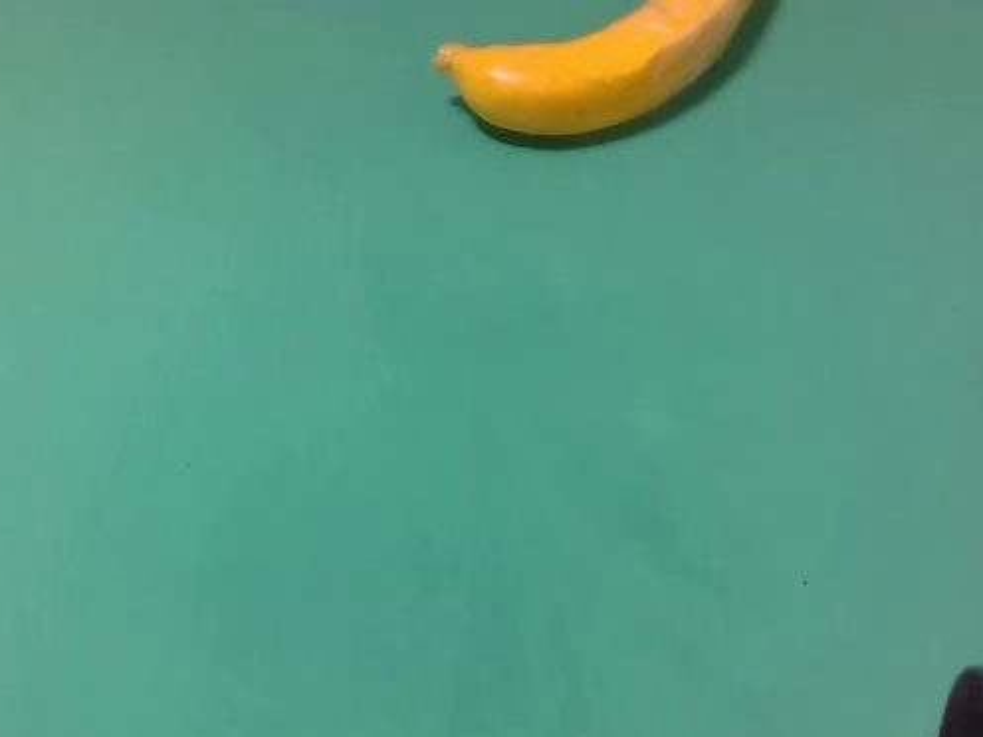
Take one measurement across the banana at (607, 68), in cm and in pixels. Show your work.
True size ≈ 11.4 cm
Edge pixels: (464, 100), (728, 42)
Size in pixels = sqrt((728 - 464)^2 + (100 - 42)^2) = 270 px
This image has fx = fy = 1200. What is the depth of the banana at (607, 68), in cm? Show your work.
Distance from the camera = focal length * true size / size in pixels = 1200 * 11.4 / 270 = 50.7 cm
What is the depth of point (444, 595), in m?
0.39
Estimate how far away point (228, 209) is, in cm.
49.0
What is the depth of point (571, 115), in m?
0.49
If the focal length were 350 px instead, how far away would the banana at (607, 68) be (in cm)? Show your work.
Distance from the camera = focal length * true size / size in pixels = 350 * 11.4 / 270 = 14.8 cm
